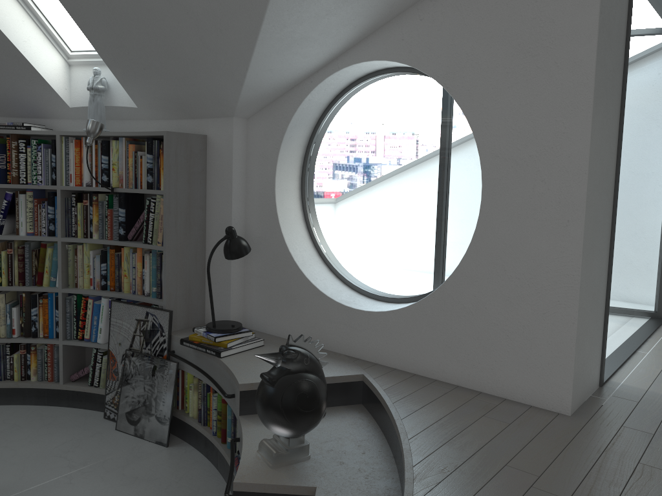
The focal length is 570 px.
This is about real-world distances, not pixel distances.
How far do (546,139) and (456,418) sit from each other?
138cm

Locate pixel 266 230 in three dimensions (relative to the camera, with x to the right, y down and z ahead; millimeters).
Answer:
(-444, 0, 3916)

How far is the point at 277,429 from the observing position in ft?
8.09

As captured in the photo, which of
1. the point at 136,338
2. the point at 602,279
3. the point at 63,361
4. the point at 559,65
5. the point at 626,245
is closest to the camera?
the point at 559,65

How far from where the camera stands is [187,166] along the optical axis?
393 cm

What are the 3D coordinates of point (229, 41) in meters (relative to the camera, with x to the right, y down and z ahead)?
(-0.55, -1.03, 3.10)

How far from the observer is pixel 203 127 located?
4.06 metres

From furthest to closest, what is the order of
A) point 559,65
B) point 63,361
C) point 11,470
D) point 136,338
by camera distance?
1. point 63,361
2. point 136,338
3. point 11,470
4. point 559,65

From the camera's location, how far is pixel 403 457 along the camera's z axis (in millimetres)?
2320

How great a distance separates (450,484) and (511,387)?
3.14 feet

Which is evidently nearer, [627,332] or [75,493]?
[75,493]

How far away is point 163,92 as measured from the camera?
154 inches

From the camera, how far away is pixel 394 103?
33777 millimetres

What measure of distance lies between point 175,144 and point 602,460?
303 centimetres

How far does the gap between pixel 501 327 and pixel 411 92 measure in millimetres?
32259

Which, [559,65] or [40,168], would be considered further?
[40,168]

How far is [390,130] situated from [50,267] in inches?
1214

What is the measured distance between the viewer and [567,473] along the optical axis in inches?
85.7

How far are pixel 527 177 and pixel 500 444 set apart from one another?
1.24 metres

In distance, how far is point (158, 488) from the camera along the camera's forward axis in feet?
10.6

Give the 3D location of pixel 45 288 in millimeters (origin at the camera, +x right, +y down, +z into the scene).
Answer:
(-2109, 426, 4235)

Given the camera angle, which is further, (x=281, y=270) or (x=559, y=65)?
(x=281, y=270)

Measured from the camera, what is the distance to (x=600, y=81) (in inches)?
104
